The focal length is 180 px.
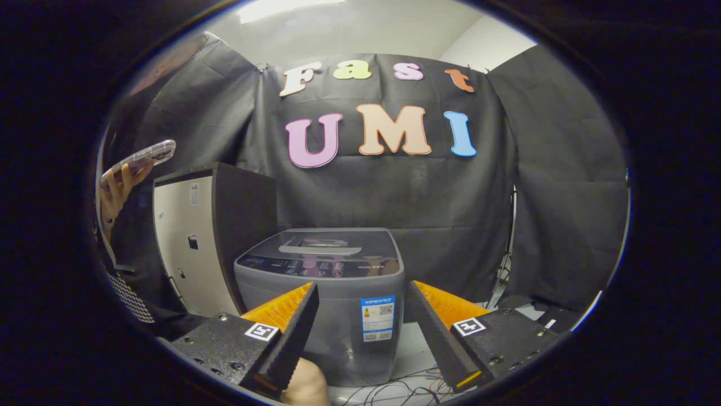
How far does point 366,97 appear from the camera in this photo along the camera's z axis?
0.326 m

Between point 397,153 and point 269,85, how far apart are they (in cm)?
39.3

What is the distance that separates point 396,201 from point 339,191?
112mm

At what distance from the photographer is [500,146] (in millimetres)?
339

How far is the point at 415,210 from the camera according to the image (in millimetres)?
350

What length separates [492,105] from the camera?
32.4cm

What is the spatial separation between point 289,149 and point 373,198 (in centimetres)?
21.7

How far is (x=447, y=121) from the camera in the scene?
0.328m

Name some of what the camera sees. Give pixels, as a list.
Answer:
- phone (141, 159)
- grey top-loading washing machine (324, 282)
- tall cabinet (194, 242)

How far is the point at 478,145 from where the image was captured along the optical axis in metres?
0.336

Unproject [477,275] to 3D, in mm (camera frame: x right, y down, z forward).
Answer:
(289, 191, 383)

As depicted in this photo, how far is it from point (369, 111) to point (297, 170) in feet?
0.663

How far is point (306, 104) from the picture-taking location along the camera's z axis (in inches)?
13.12

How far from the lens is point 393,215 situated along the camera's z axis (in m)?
0.352

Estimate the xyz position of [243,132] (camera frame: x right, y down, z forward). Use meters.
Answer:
(-0.288, -0.211, 0.330)
